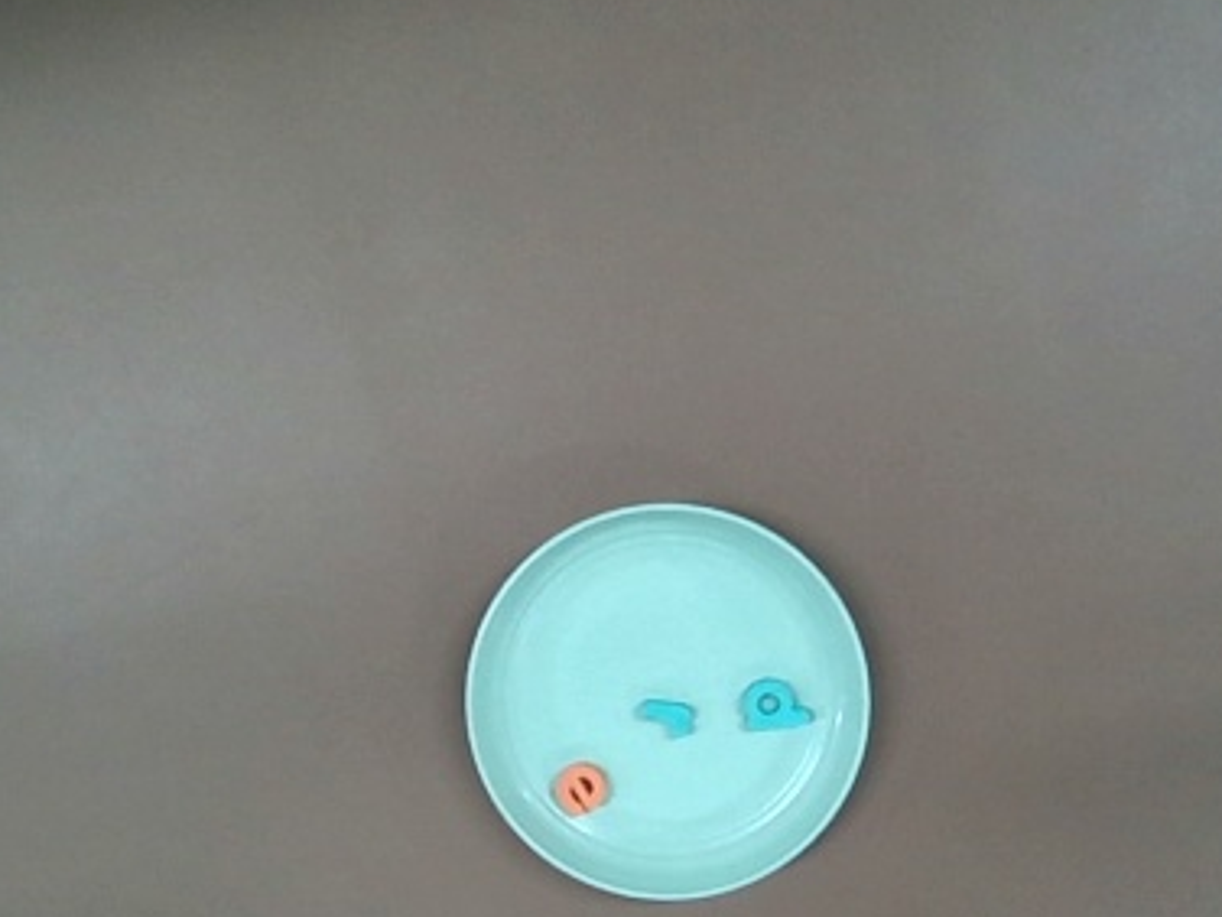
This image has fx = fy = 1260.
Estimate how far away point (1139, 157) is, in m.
0.596
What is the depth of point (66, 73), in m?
0.606
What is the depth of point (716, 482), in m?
0.626
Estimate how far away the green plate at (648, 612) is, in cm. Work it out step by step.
Real span ≈ 20.1 cm
Edge pixels: (466, 704), (872, 704)
Span in pixels = 872 - 466 = 406 px
Depth = focal length · real span / span in pixels = 1260 · 20.1 / 406 = 62.4 cm
